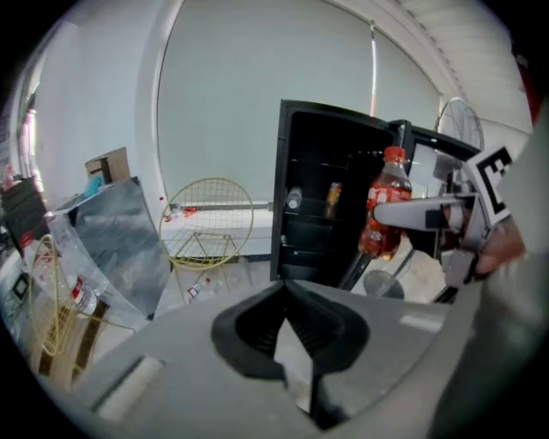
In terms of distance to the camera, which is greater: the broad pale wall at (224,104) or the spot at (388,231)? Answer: the broad pale wall at (224,104)
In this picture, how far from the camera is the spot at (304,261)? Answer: 83.0 cm
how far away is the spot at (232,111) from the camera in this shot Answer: 71.9 cm
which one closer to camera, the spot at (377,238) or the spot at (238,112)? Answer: the spot at (377,238)
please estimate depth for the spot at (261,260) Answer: 112.6 cm
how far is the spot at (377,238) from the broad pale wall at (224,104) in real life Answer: 109.0 cm
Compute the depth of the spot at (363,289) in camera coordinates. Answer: 88.5 cm
